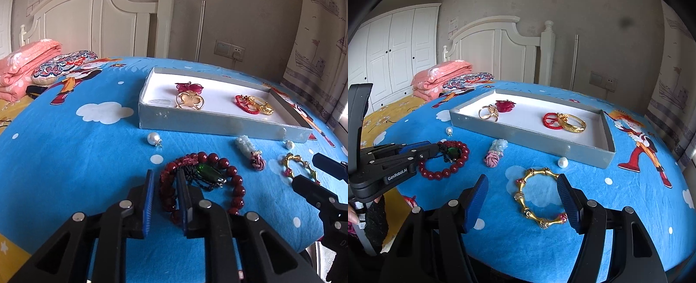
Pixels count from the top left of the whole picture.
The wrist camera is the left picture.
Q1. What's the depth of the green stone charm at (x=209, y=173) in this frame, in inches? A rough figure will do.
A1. It's about 5 inches away.

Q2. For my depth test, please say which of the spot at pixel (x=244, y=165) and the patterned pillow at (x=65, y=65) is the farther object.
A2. The patterned pillow at (x=65, y=65) is deeper.

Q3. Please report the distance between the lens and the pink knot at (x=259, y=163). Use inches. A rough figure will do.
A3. 6 inches or so.

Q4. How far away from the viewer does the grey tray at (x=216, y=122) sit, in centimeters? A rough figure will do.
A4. It's about 18 centimeters away.

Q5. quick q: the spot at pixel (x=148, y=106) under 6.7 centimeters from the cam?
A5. nope

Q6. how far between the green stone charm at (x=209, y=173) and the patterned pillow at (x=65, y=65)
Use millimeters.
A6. Close to 706 millimeters.

